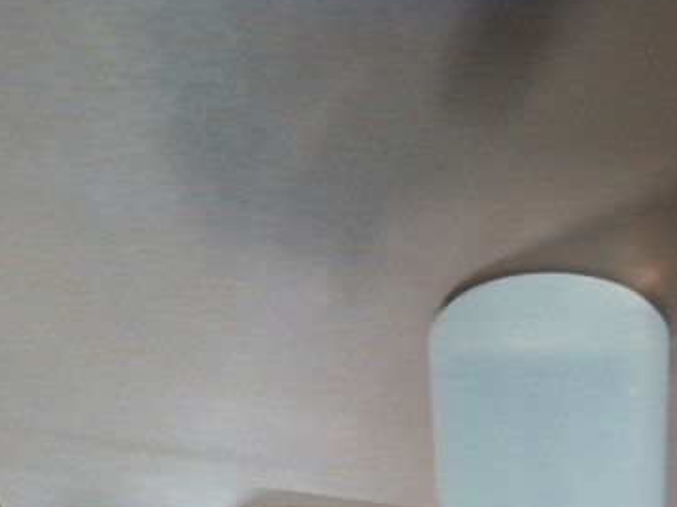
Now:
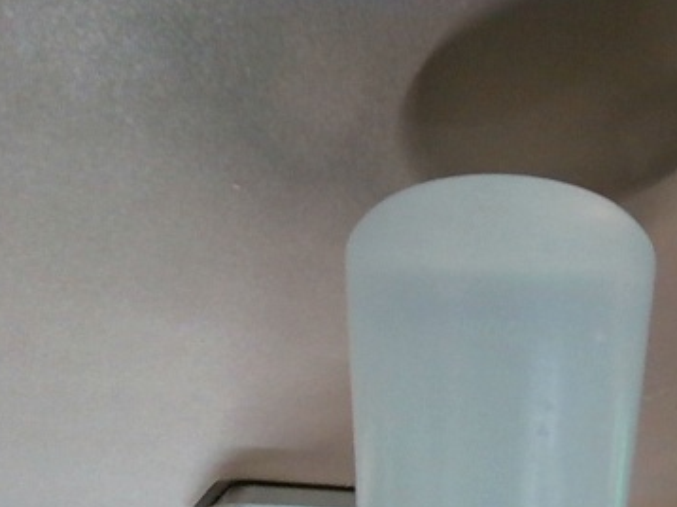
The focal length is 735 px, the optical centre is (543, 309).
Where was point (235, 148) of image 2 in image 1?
[243, 251]
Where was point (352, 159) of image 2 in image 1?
[348, 263]
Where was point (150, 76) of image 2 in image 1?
[166, 196]
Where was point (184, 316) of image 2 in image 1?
[205, 380]
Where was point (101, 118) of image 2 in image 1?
[125, 225]
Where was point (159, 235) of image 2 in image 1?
[180, 315]
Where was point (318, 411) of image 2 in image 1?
[334, 462]
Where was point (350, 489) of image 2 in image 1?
out of view
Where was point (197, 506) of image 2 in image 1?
out of view
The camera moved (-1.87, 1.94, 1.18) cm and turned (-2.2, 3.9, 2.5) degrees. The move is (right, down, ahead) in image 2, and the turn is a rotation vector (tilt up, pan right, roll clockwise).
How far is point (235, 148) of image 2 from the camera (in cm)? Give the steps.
Same point in image 1: (243, 251)
Lens distortion: small
Without the rotation = (243, 251) rotated by (2.2, -3.9, -2.5) degrees = (179, 235)
Parallax in y = 235 - 148 = 87 px
Pixels from centre = 235 - 309 = -74 px
Depth = (focal length × move down - pixels from centre × move ahead) / parallax = (735 × 1.94 - (-74) × 1.18) / 87 = (1425.9 - (-87.32)) / 87 = 1513.22 / 87 = 17.4 cm
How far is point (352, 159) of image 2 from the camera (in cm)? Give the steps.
Same point in image 1: (348, 263)
Lens distortion: small
Without the rotation = (348, 263) rotated by (2.2, -3.9, -2.5) degrees = (290, 243)
Parallax in y = 243 - 159 = 84 px
Pixels from centre = 243 - 309 = -66 px
Depth = (focal length × move down - pixels from centre × move ahead) / parallax = (735 × 1.94 - (-66) × 1.18) / 84 = (1425.9 - (-77.88)) / 84 = 1503.78 / 84 = 17.9 cm
